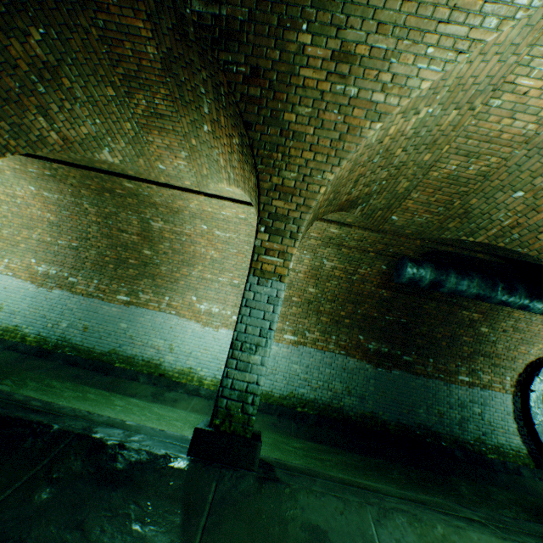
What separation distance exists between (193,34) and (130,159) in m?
3.18

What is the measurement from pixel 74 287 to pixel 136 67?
21.6 ft

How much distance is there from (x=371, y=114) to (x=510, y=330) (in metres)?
8.05

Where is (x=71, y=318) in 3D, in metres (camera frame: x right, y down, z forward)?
(-5.66, 1.33, 7.69)

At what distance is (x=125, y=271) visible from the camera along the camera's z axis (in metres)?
8.14

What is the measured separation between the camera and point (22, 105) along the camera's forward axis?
13.3 feet

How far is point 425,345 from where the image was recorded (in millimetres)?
7836

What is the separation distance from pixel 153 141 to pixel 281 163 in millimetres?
3155

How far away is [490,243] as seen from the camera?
16.6 ft

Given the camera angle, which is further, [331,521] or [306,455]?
[306,455]

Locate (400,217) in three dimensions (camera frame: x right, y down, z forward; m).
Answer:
(2.65, -1.10, 5.56)

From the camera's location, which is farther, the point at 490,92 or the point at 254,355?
the point at 490,92

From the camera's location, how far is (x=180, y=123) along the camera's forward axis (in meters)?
4.60

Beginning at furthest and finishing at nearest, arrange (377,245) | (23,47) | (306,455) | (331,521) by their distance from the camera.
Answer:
(377,245) → (306,455) → (23,47) → (331,521)

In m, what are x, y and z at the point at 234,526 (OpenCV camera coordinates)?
(-0.25, 1.74, 1.86)

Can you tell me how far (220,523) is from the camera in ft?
6.09

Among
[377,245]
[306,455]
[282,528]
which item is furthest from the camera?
[377,245]

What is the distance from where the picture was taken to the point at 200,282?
8078 mm

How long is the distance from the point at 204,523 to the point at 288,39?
4.37 meters

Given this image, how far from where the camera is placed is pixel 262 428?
20.6 feet

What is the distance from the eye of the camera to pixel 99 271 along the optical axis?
8.14 meters

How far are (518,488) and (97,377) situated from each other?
10.4 meters

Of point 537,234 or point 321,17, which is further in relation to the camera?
point 537,234
